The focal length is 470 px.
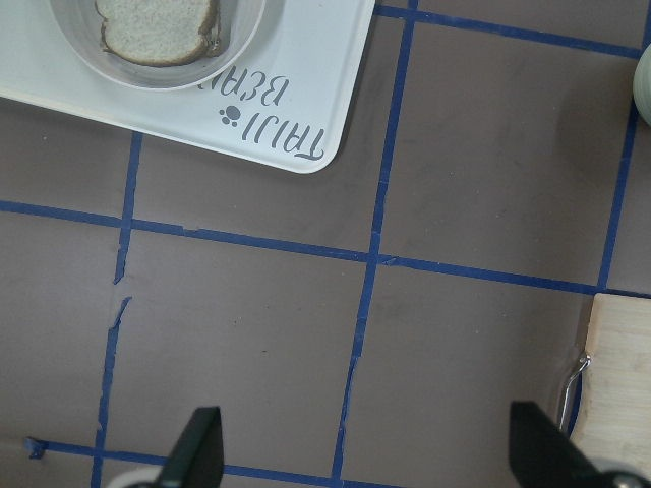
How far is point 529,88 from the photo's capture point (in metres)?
0.461

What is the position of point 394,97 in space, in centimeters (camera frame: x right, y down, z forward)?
(6.4, -14.2, 45.8)

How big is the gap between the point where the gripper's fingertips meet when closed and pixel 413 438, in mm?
367

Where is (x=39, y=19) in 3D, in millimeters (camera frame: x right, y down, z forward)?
(-273, -212, 444)

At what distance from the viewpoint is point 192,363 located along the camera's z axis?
0.474 metres

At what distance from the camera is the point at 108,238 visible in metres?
0.457

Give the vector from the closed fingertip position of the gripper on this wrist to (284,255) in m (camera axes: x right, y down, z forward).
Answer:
(-0.055, -0.046, 0.308)

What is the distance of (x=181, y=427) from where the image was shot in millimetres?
480

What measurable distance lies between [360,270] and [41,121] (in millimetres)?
339

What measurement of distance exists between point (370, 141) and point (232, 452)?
1.130 feet

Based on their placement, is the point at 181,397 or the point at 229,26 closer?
the point at 229,26

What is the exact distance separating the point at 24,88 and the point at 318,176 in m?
0.290

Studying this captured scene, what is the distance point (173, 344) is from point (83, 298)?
97 mm

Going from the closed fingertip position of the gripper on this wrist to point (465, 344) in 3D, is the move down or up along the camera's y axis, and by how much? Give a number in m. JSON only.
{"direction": "down", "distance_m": 0.044}

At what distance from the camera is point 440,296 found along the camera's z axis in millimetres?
477

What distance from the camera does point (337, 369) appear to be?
0.480 meters

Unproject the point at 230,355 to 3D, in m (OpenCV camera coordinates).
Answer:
(-0.098, 0.112, 0.475)

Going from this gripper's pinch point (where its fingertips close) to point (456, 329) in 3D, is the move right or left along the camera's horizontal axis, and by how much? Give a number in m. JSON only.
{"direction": "right", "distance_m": 0.119}

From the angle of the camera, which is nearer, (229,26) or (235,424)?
(229,26)

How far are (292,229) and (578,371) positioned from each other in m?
0.326

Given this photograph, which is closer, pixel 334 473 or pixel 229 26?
pixel 229 26

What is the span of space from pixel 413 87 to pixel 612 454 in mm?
424

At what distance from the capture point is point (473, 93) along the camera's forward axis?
460 millimetres

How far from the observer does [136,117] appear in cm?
45.1

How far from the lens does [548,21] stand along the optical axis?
45.6 centimetres
